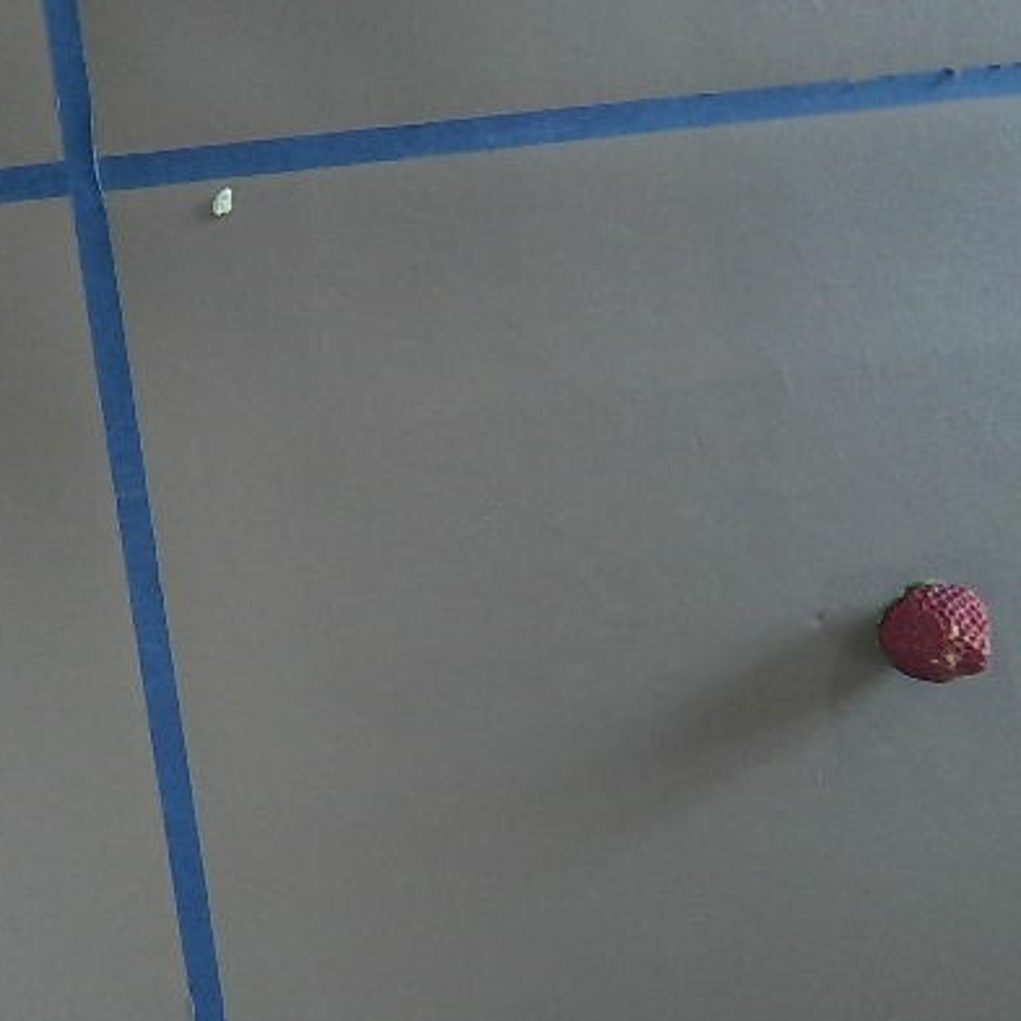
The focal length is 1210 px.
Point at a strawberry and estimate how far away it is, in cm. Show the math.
Position in the image: (936, 630)
Endpoints: (935, 583), (935, 681)
Apparent size = 681 − 583 = 98 px
Real size ≈ 3.0 cm
Depth = focal length × real size / apparent size = 1210 × 3.0 / 98 = 37.0 cm
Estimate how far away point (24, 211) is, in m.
0.351
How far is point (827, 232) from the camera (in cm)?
37.1
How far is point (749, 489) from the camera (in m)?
0.375
